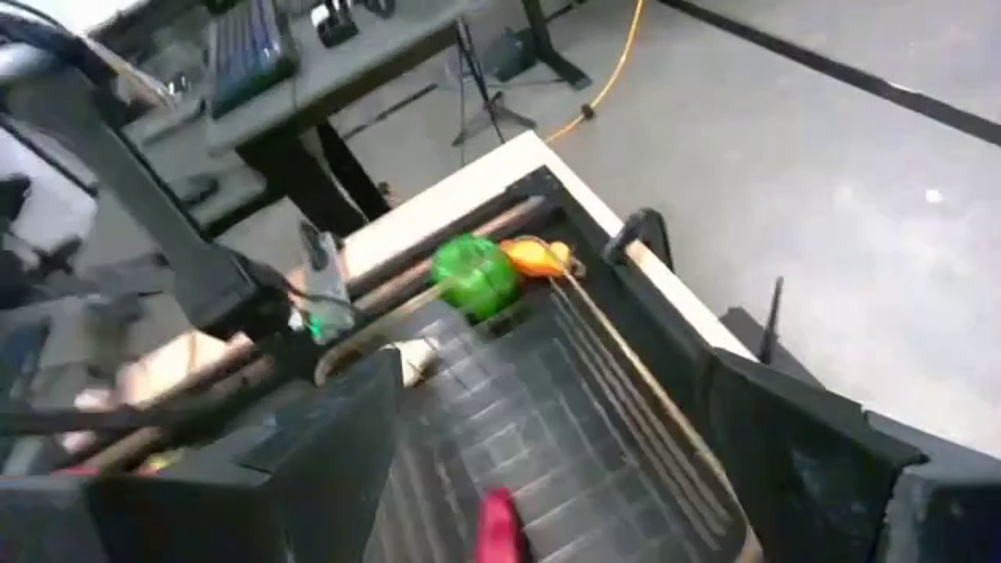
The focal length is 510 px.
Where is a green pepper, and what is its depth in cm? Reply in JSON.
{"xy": [474, 274], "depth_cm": 50.4}
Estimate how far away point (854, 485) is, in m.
0.06
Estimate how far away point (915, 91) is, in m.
1.61
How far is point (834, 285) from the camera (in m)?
1.32
